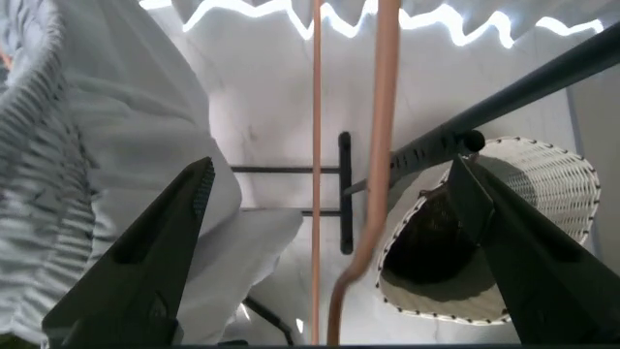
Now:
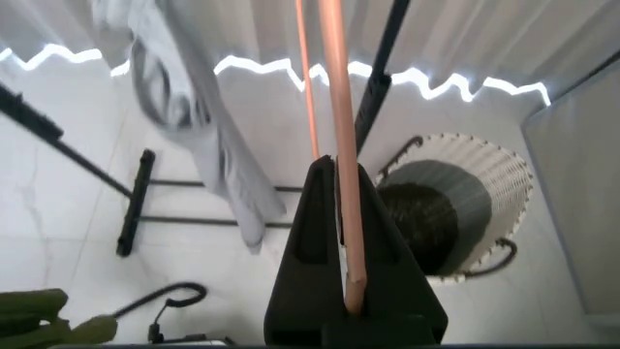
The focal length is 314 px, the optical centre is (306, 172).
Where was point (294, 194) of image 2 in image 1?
[304, 175]
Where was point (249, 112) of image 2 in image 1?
[244, 72]
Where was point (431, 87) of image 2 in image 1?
[466, 32]
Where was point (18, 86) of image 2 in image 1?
out of view
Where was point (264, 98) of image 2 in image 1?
[262, 51]
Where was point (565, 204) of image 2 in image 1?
[605, 178]
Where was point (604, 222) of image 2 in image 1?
out of view
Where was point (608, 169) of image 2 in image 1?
out of view
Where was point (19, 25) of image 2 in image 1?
out of view
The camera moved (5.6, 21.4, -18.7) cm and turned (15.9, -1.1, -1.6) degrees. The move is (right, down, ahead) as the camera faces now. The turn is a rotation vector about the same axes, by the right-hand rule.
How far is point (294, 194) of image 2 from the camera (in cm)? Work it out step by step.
Same point in image 1: (304, 175)
Lens distortion: small
Corrected for the turn = (304, 175) rotated by (-15.9, 1.1, 1.6) degrees = (309, 265)
Shift in y = 265 - 194 = 71 px
Pixels from centre = 265 - 172 = 93 px
Depth = (focal length × move down - pixels from centre × move ahead) / shift = (314 × 21.4 - 93 × (-18.7)) / 71 = (6719.6 - (-1739.1)) / 71 = 8458.7 / 71 = 119.1 cm
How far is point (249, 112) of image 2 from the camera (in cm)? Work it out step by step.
Same point in image 1: (244, 72)
Lens distortion: small
Corrected for the turn = (244, 72) rotated by (-15.9, 1.1, 1.6) degrees = (255, 161)
Shift in y = 161 - 112 = 49 px
Pixels from centre = 161 - 172 = -11 px
Depth = (focal length × move down - pixels from centre × move ahead) / shift = (314 × 21.4 - (-11) × (-18.7)) / 49 = (6719.6 - 205.7) / 49 = 6513.9 / 49 = 132.9 cm
